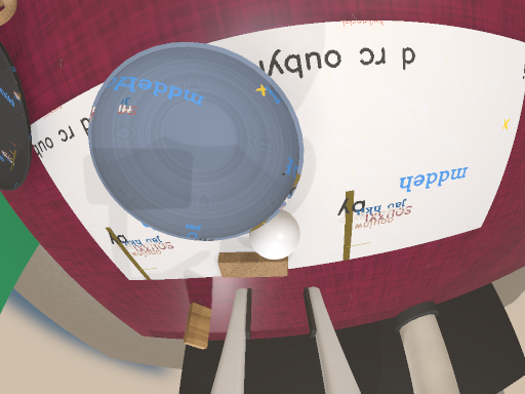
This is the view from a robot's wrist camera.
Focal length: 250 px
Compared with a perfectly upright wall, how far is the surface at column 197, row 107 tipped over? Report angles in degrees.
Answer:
89
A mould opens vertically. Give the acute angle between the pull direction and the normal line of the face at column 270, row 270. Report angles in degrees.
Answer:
0
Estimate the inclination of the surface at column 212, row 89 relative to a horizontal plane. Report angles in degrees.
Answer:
31
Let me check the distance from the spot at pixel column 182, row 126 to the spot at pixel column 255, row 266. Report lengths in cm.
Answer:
14.2
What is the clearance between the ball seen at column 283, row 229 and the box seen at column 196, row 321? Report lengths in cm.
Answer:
17.2
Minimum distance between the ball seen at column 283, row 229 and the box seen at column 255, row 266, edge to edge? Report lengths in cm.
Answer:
2.5
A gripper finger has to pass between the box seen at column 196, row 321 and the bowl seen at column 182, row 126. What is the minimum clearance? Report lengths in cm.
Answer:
17.5
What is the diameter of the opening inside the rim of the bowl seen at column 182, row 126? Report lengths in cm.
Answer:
12.6
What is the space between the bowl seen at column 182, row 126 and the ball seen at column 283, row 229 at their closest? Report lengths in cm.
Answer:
0.8
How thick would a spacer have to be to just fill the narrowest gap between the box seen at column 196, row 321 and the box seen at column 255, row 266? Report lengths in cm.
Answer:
10.4
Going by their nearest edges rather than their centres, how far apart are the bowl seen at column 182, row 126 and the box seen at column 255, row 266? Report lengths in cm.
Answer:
5.9
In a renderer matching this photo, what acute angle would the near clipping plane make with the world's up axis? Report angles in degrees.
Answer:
52
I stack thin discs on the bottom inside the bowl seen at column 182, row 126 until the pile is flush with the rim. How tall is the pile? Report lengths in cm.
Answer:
3.3
